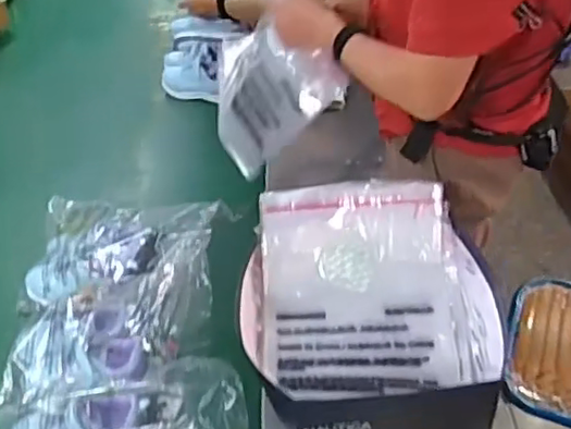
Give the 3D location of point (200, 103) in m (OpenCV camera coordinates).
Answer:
(-0.189, -0.245, 1.507)

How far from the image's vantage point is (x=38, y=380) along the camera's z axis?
93.3 centimetres

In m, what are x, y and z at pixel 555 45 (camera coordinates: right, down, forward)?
(0.346, -0.217, 0.904)

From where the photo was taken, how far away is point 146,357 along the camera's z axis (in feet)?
3.061

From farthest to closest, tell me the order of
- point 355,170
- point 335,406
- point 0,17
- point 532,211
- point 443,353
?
1. point 532,211
2. point 0,17
3. point 355,170
4. point 443,353
5. point 335,406

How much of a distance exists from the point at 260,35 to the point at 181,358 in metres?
0.566

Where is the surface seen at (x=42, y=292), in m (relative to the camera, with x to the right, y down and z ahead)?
(-0.383, 0.123, 1.051)

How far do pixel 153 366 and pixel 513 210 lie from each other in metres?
1.303

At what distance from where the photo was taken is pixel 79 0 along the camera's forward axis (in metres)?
2.098

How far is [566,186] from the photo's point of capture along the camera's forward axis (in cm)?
204.6

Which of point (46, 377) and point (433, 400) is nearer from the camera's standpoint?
point (433, 400)

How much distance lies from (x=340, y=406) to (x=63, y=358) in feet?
1.307

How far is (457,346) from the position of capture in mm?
918

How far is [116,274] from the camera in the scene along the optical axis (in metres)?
1.040

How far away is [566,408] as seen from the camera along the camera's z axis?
112.8 cm

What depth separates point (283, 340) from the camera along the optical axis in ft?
3.076

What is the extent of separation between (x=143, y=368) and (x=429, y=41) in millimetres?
569

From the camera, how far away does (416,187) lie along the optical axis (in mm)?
993

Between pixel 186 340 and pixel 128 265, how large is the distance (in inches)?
6.42

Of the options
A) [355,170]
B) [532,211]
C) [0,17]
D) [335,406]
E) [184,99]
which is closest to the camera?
[335,406]

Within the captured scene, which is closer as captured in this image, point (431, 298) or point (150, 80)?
point (431, 298)

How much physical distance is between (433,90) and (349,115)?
1.795 ft
